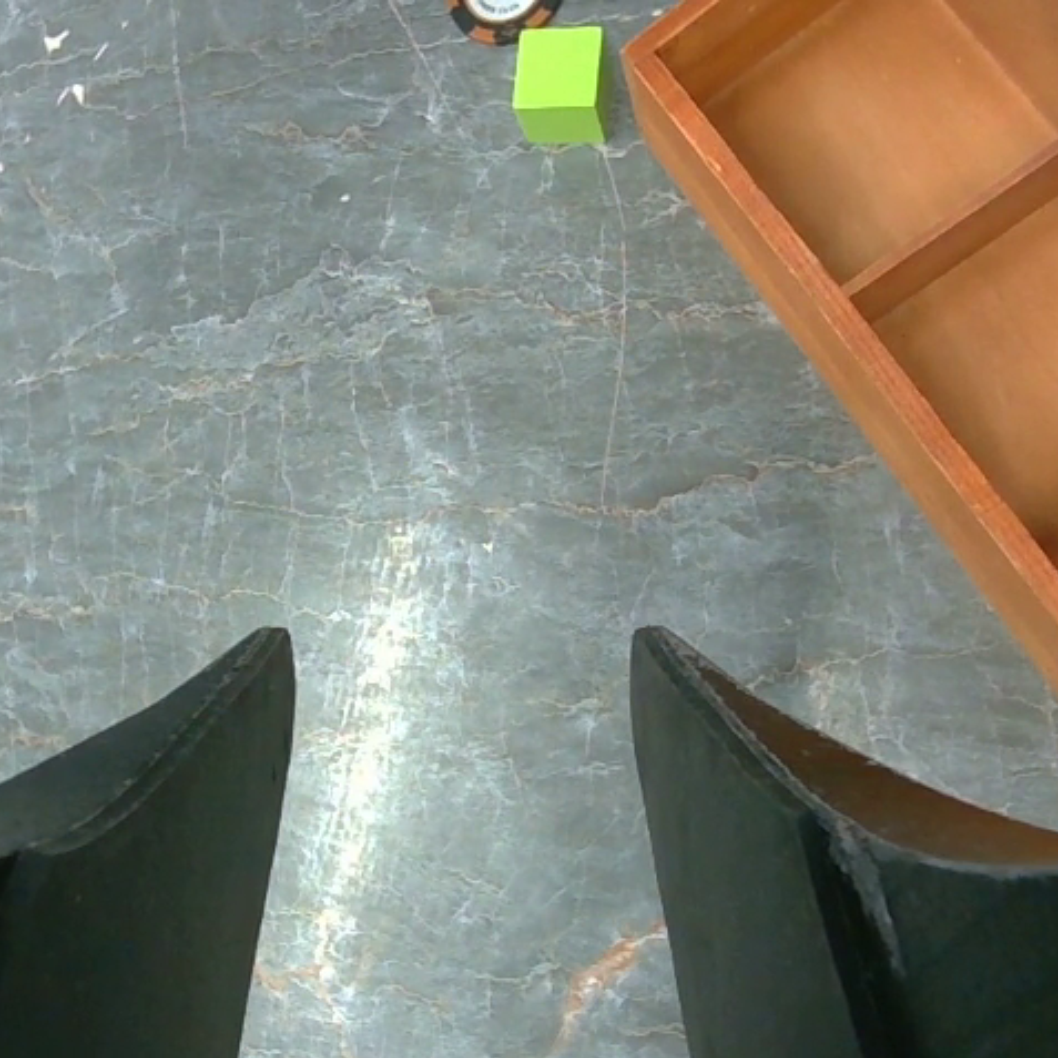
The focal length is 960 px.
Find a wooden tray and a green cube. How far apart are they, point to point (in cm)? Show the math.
Wooden tray: at (1045, 320), depth ≈ 25.9 cm
Green cube: at (562, 54), depth ≈ 27.9 cm
Offset across the image ≈ 15.3 cm
Depth offset = 27.9 − 25.9 = 2.0 cm
Straight-line distance = √(offset across the image² + depth offset²) = √(15.3² + 2.0²) = 15.4 cm
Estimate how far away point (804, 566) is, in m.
0.27
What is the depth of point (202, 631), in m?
0.33
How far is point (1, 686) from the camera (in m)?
0.35
